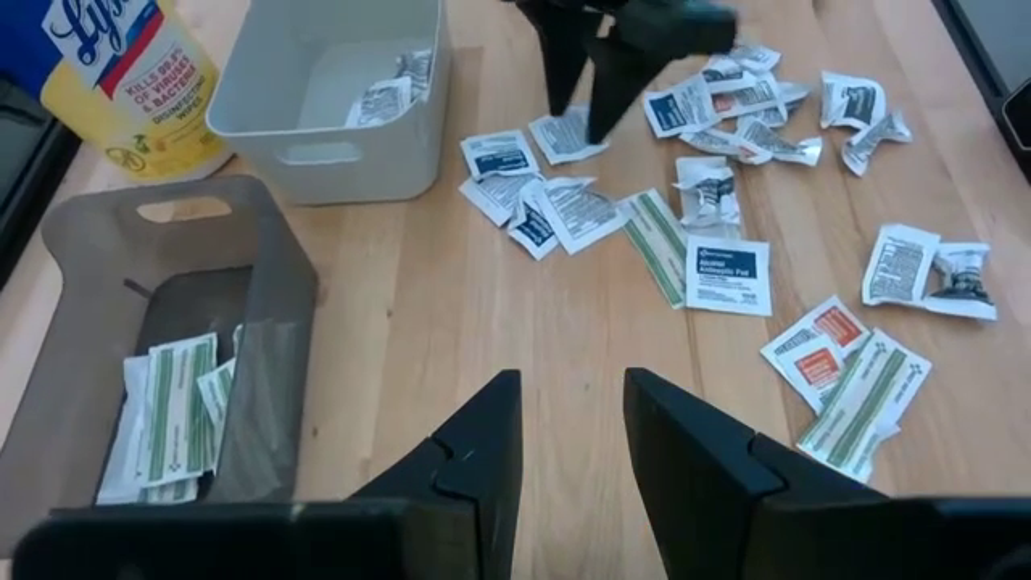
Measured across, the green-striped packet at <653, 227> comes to 30 mm.
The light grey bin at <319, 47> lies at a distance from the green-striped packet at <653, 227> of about 339 mm.
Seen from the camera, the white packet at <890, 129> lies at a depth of 361 mm.
